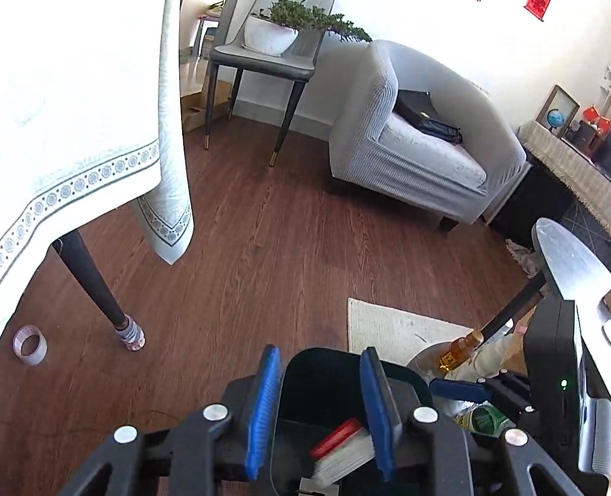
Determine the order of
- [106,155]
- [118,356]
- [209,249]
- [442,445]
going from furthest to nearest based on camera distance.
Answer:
[209,249], [118,356], [106,155], [442,445]

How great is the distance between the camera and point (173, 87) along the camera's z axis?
0.267m

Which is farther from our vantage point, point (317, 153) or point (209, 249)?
point (317, 153)

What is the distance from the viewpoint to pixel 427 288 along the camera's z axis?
1000 millimetres

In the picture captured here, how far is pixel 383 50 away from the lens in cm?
102.5

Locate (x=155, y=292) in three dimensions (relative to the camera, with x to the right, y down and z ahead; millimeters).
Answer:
(-366, 101, 688)

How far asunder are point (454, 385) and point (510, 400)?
5.8cm

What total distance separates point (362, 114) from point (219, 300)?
73.1 centimetres

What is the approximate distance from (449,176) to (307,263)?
637 millimetres

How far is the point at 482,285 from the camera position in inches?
44.59

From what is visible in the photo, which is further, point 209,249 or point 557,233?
point 209,249

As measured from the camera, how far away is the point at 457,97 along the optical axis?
124.4cm

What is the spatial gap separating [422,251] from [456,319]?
32.0cm

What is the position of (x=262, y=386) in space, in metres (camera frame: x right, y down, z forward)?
(-0.014, 0.043, 0.089)

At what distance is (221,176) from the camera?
111.3 centimetres

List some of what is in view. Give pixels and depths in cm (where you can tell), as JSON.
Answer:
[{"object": "round grey table", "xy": [570, 254], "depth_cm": 34.0}, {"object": "clothed table", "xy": [20, 119]}, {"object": "grey armchair", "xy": [413, 154], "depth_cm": 101.3}]

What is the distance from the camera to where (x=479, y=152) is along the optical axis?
113.2cm

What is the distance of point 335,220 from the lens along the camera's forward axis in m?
1.112
